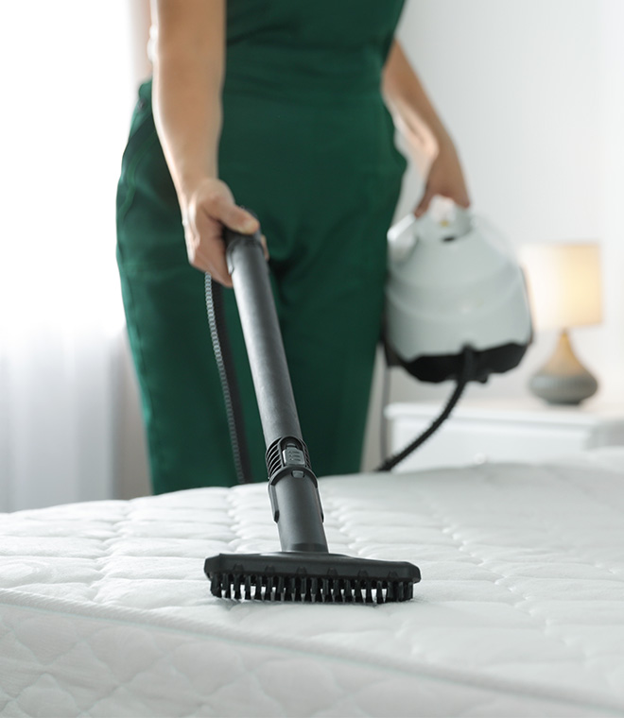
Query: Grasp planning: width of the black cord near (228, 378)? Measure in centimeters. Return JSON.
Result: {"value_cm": 2.1}
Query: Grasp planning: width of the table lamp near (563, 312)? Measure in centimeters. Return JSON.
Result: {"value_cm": 16.7}
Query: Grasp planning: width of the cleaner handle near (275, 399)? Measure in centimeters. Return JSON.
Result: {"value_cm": 3.7}
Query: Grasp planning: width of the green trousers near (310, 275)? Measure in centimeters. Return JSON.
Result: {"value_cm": 40.9}
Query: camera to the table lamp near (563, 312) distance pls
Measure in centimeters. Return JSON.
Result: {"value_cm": 355.7}
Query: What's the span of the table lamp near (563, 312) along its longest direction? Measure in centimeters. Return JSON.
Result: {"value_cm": 39.0}
